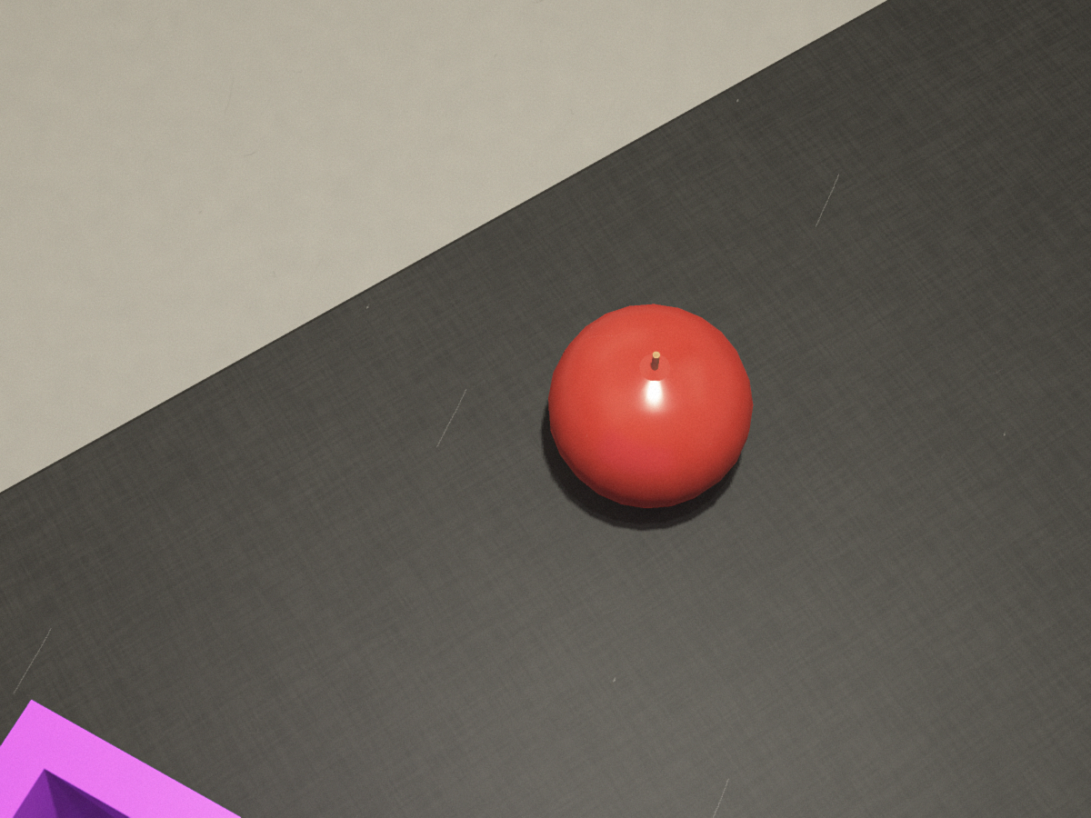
Query: Depth to the point at x=41, y=98, please. In millimetres, please. No need to be exact.
Result: Depth: 1492mm.
Query: Tell me the distance from the camera to the point at x=585, y=384. In millimetres, please. No need to be exact.
Result: I'd say 589mm.
Query: Let me know the depth of the point at x=290, y=470. In millimetres, please. No need to be exact.
Result: I'd estimate 643mm.
Query: Give me the depth of the point at x=682, y=212. In millimetres, please. No need to be exact.
Result: Somewhere near 685mm.
Query: Of the point at x=958, y=360 and the point at x=32, y=61, which one is farther from the camera?
Result: the point at x=32, y=61
Query: Does the point at x=847, y=202 sit beyond the 1000mm mark from the camera? Write 1 for yes and 0 for no.
Result: 0
Query: How distant is the point at x=290, y=470 from the point at x=585, y=384? In millimetres, please. No need to be exact.
Result: Somewhere around 126mm.
